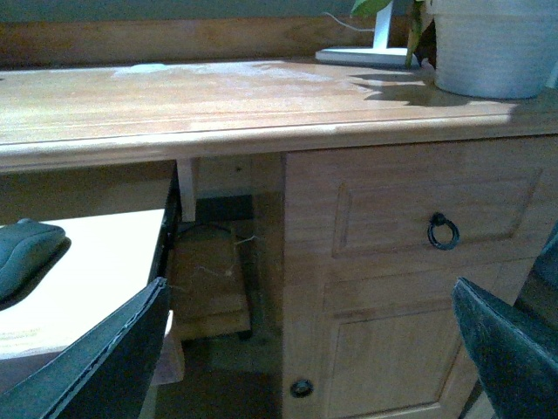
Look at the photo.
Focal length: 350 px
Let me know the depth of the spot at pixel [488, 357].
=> 8.6 centimeters
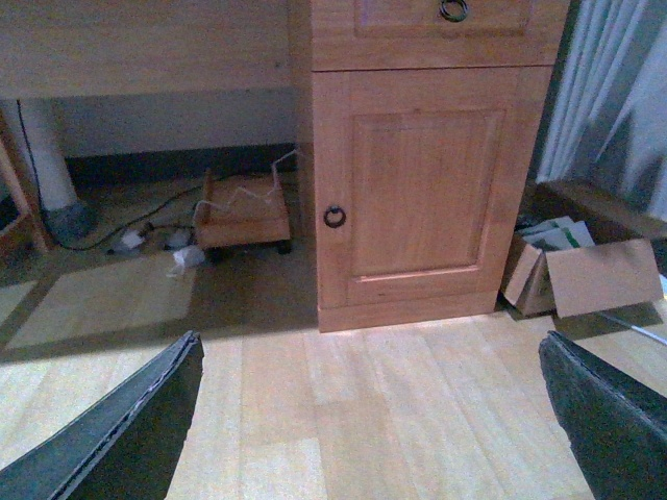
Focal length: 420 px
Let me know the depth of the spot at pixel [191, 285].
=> 108.6 centimeters
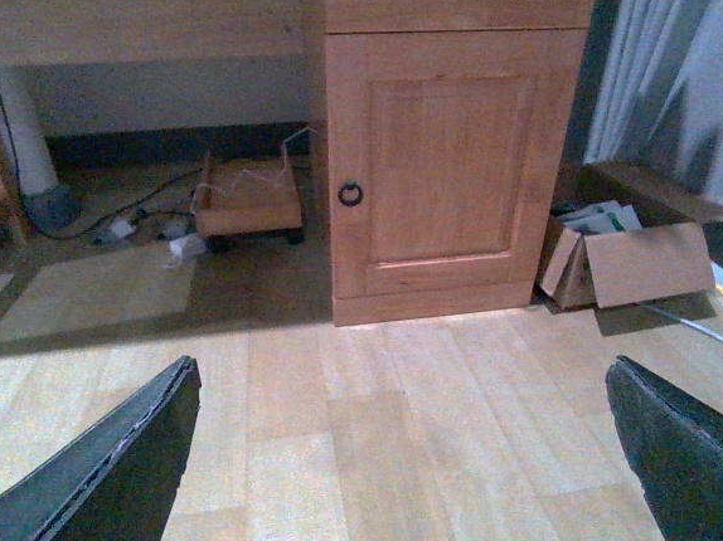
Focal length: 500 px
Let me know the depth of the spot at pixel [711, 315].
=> 94.1 centimeters
